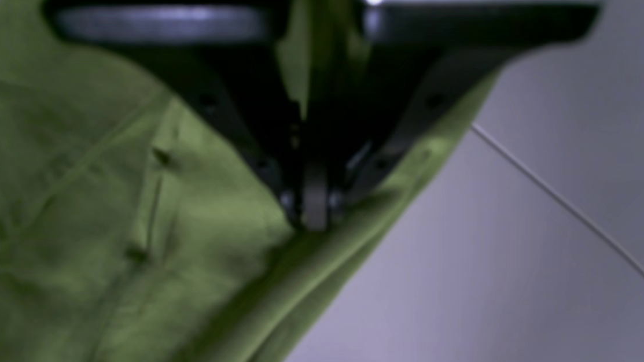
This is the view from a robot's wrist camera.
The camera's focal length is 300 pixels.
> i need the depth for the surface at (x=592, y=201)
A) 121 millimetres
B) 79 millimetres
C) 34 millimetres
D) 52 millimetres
A
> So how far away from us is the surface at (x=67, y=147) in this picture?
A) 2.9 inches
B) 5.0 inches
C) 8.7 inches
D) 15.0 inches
B
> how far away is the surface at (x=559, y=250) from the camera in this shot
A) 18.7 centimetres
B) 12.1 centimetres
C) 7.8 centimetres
B
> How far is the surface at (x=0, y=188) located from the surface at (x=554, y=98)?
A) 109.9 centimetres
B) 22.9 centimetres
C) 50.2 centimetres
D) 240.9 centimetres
B
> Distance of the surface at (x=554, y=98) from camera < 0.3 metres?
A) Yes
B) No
A
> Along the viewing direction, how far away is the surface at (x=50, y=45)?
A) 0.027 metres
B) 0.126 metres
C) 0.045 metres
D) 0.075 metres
B
